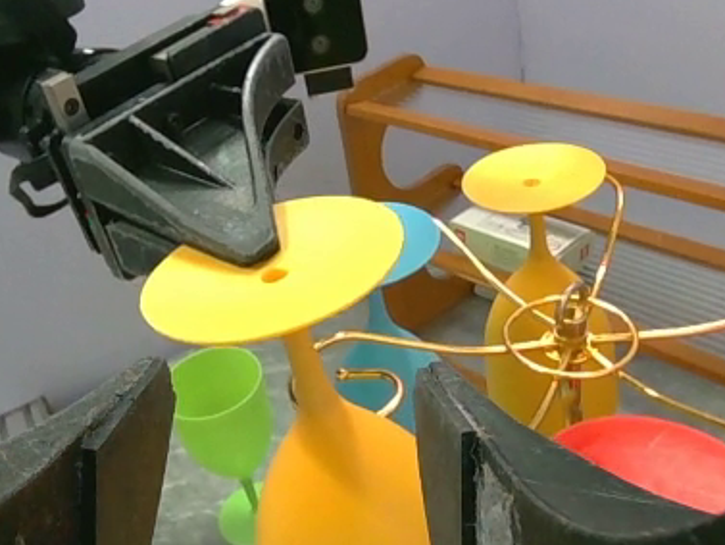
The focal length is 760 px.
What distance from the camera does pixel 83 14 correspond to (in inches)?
28.00

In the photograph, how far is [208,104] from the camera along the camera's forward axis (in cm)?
27.4

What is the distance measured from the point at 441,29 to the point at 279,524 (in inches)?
31.70

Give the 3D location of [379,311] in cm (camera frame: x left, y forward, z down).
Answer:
(-0.9, 40.1, 2.0)

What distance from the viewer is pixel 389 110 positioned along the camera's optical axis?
0.65 metres

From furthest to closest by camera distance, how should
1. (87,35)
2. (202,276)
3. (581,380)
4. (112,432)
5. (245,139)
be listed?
(87,35), (581,380), (245,139), (202,276), (112,432)

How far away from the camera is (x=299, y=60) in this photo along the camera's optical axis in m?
0.33

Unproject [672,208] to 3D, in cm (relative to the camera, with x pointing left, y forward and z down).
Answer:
(-26.8, 67.0, -5.5)

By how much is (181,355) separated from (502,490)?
34.27 inches

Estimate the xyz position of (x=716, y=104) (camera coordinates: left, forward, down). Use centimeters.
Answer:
(-36.9, 80.8, -17.5)

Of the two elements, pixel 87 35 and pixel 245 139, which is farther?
pixel 87 35

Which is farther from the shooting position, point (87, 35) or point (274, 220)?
point (87, 35)

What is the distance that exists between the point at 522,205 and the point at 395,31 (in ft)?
1.85

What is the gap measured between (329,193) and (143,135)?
70.0 centimetres

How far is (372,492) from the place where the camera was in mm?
225

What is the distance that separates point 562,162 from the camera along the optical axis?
1.387ft

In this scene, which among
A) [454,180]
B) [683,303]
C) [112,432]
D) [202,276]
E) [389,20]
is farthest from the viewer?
[389,20]

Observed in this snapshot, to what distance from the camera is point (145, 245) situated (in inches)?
9.82

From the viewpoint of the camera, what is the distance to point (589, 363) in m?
0.34

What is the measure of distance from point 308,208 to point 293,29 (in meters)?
0.12

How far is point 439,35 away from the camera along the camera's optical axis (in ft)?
3.08

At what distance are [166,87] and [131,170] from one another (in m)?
0.03

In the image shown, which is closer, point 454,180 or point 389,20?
point 454,180
